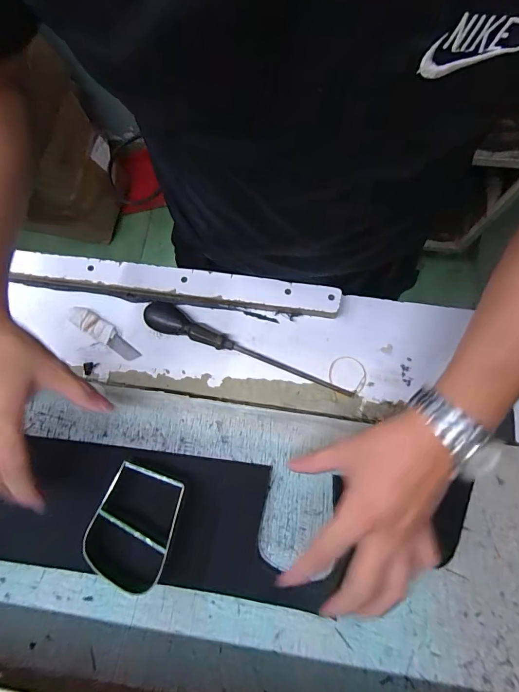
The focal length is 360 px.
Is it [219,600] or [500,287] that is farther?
[219,600]

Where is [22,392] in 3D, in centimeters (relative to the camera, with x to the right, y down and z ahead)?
(-20.0, 4.0, 30.4)

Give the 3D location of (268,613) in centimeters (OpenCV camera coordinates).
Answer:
(0.9, 26.5, 35.5)

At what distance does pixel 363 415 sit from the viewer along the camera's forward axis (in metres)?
0.44

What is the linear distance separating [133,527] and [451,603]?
1.048 ft

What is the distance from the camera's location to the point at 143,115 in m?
0.23

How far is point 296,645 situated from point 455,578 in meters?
0.17

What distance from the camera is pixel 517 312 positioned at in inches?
10.52

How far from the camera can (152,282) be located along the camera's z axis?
0.47 meters

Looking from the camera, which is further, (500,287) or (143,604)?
(143,604)

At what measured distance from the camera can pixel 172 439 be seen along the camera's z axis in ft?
1.32

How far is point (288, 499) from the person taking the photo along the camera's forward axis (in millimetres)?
385

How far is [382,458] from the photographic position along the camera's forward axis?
28.0cm

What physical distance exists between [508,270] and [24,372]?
0.41 meters

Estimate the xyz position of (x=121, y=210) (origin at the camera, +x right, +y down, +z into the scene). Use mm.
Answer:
(-646, -637, 1689)

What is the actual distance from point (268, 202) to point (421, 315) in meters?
0.28

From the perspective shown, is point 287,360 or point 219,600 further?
point 287,360

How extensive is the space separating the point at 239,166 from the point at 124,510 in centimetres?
32.2

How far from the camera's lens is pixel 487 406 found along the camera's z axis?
0.857 ft

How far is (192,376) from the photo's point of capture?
17.87 inches

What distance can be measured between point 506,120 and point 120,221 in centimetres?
168.7
